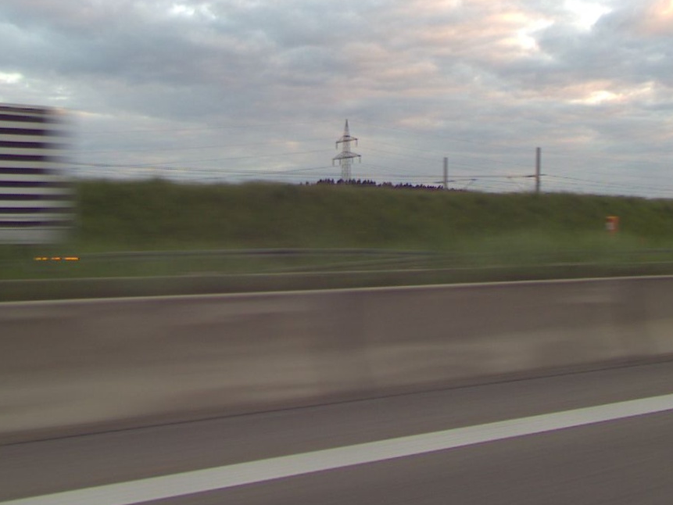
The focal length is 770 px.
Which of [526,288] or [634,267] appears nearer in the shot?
[526,288]

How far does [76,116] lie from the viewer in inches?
657

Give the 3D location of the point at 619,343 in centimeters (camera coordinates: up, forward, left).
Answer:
(-86, 780, -280)

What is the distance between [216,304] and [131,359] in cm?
73

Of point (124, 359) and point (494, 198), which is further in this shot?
point (494, 198)

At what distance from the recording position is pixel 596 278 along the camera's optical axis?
7.90m

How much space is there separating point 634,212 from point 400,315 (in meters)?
41.9

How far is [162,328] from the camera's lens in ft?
18.0

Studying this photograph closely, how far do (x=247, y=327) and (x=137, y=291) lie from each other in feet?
2.99

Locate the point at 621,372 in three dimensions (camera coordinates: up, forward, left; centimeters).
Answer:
(-108, 747, -270)

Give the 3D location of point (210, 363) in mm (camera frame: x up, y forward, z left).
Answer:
(-771, 5609, 920)

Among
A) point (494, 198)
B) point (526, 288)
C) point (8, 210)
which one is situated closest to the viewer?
point (526, 288)

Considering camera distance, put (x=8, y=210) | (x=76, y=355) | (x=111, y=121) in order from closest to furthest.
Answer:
(x=76, y=355) < (x=8, y=210) < (x=111, y=121)

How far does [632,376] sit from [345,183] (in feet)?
96.1

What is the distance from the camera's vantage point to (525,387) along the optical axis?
669 cm

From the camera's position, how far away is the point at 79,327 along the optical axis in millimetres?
5113

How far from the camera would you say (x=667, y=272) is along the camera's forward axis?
8784 millimetres

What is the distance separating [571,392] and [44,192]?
13052 mm

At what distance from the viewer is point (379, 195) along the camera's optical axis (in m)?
36.7

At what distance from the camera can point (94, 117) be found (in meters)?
16.9

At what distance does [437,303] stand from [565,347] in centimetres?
153

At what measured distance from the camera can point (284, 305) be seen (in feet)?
19.5

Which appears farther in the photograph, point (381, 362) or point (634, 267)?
point (634, 267)
